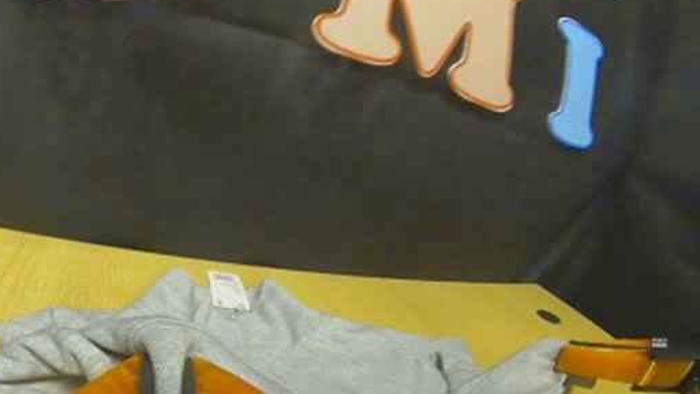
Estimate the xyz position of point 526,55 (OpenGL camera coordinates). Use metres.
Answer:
(0.289, 0.232, -0.604)

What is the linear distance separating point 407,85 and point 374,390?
1.263 ft

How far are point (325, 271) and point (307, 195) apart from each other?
14.6 centimetres

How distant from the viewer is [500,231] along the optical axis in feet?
2.339

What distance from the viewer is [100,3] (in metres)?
0.326

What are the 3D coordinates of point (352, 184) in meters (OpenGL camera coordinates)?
(0.004, 0.017, -0.556)

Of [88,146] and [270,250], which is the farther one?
[270,250]

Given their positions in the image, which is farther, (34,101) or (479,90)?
(479,90)

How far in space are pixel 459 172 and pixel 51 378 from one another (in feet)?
1.859

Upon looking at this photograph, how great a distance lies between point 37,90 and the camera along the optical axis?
32.8cm

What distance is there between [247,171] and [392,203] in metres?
0.215

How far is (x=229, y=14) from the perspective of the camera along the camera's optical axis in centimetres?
39.1

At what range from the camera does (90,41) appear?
33.8 cm

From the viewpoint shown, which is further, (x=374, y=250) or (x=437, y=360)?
(x=374, y=250)

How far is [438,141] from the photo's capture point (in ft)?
1.917

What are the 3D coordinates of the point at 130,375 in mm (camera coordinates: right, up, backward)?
(-61, -63, -109)

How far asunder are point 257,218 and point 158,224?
11.9 cm

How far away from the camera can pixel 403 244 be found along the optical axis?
25.15 inches

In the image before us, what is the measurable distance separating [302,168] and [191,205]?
0.455 ft

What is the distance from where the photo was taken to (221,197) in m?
0.484

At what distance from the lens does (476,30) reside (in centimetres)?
54.4
